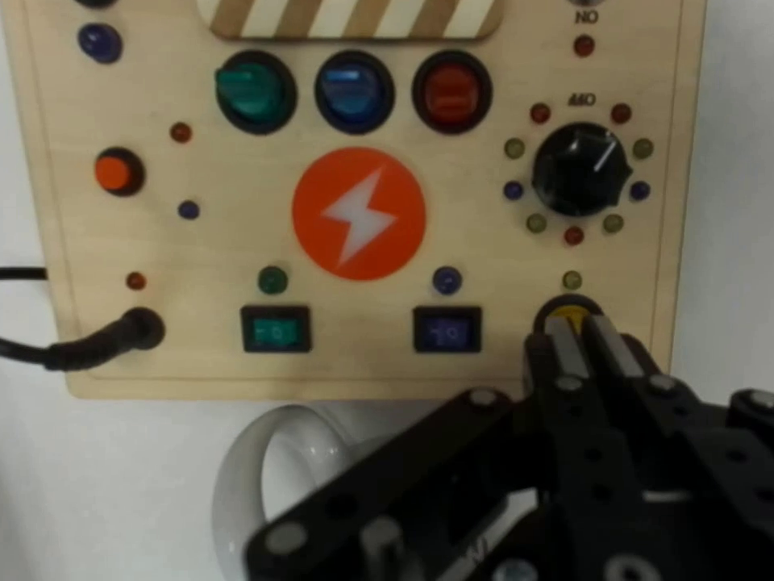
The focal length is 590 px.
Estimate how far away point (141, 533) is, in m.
0.238
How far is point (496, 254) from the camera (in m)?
0.180
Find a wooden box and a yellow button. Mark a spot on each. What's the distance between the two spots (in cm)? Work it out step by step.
Wooden box: at (361, 333), depth ≈ 18.8 cm
Yellow button: at (570, 312), depth ≈ 18.0 cm
Offset in the image plane ≈ 6.5 cm
Depth offset = 18.8 - 18.0 = 0.8 cm
Straight-line distance = sqrt(offset in the image plane^2 + depth offset^2) = sqrt(6.5^2 + 0.8^2) = 6.5 cm
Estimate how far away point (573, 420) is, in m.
0.113
